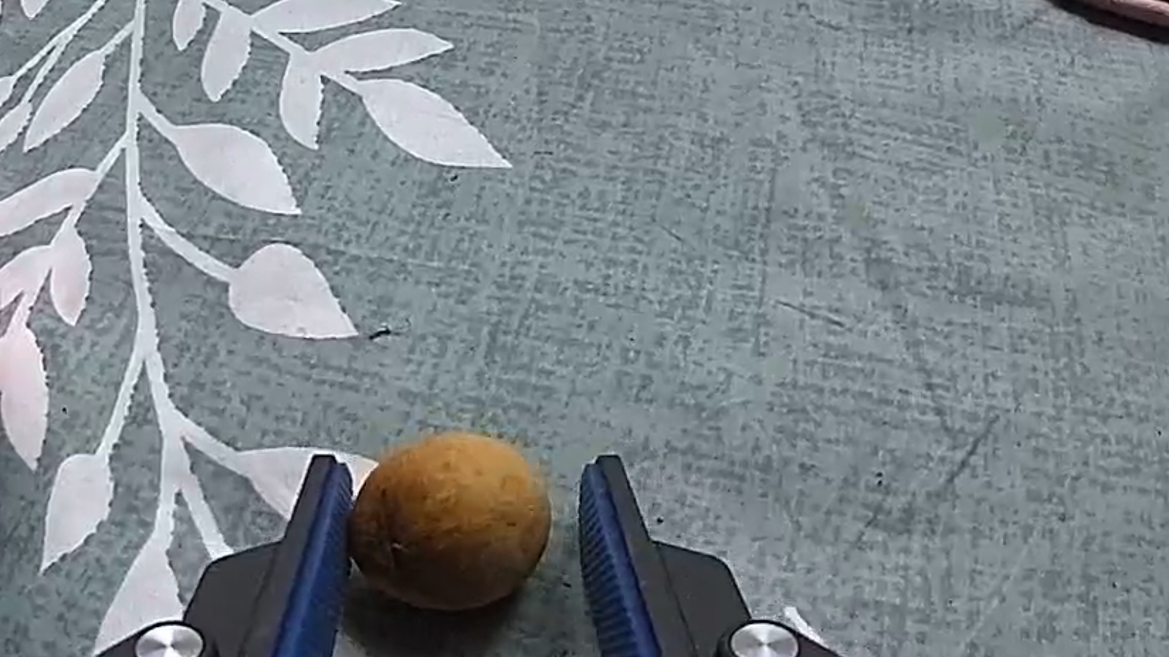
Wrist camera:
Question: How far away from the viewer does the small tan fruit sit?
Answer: 10.8cm

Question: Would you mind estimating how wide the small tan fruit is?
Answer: 2.6cm

